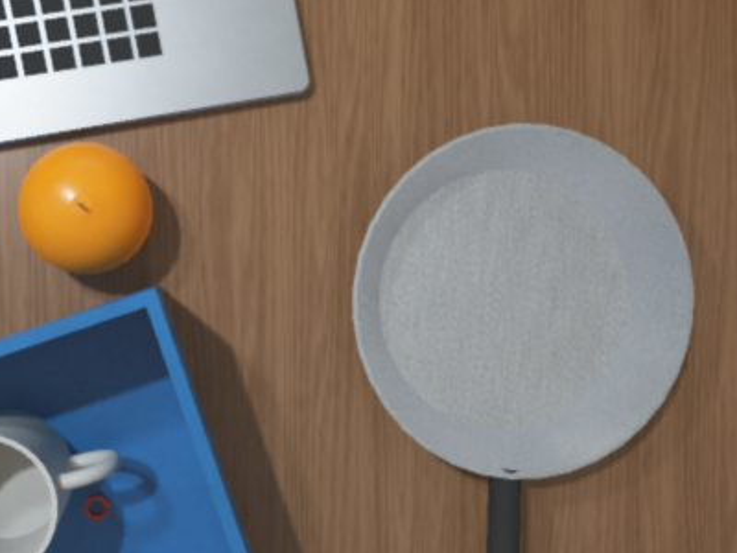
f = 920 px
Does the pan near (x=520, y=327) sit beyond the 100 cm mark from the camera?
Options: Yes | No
No

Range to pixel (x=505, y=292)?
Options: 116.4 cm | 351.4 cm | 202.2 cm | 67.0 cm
67.0 cm

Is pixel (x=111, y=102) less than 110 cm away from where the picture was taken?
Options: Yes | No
Yes

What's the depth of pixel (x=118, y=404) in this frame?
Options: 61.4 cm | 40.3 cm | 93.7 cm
61.4 cm

